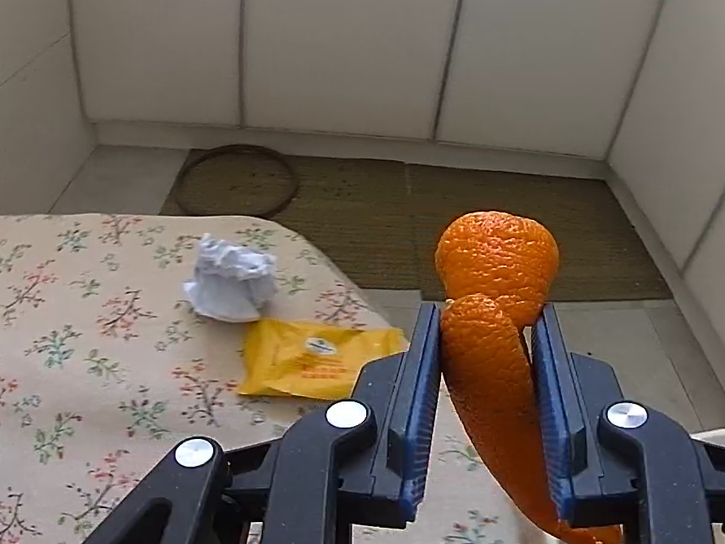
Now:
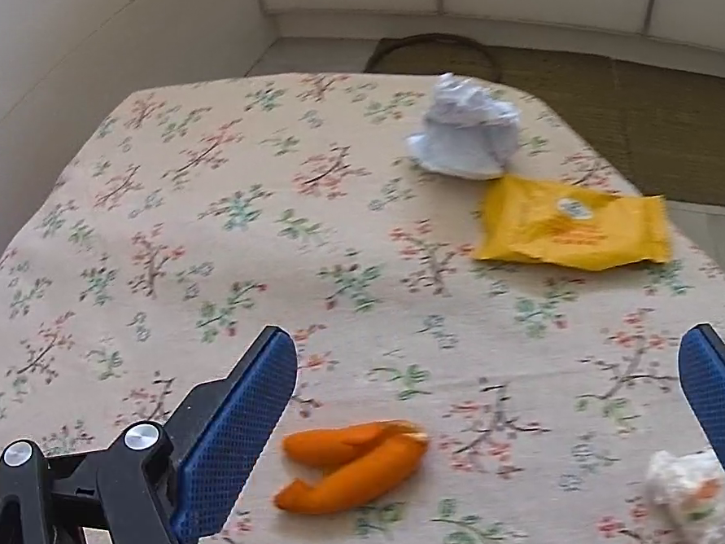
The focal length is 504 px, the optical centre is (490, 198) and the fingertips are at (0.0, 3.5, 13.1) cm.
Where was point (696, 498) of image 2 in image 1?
out of view
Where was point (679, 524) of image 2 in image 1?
out of view
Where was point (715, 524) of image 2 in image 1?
out of view
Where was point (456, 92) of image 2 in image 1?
[214, 251]
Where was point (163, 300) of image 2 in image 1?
[6, 427]
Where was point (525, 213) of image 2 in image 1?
[277, 353]
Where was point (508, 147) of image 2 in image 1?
[266, 292]
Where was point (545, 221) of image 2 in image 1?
[294, 359]
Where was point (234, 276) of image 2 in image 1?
[57, 408]
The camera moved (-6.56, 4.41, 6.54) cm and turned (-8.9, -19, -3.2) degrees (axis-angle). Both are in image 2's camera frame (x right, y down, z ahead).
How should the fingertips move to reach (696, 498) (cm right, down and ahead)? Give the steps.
Same point in image 1: out of view, so can't triangulate
Estimated depth ≈ 19.3 cm
Right of the camera ≈ 9.8 cm
Down from the camera ≈ 14.2 cm
Offset = (right, down, depth) - fingertips = (9.8, 14.2, 19.3) - (0.0, 3.5, 13.1) = (9.8, 10.7, 6.2) cm
Would the fingertips close on that exact spot? no
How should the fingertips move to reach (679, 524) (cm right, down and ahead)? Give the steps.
Same point in image 1: out of view, so can't triangulate
Estimated depth ≈ 19.7 cm
Right of the camera ≈ 9.3 cm
Down from the camera ≈ 16.0 cm
Offset = (right, down, depth) - fingertips = (9.3, 16.0, 19.7) - (0.0, 3.5, 13.1) = (9.3, 12.5, 6.6) cm
Would the fingertips close on that exact spot? no
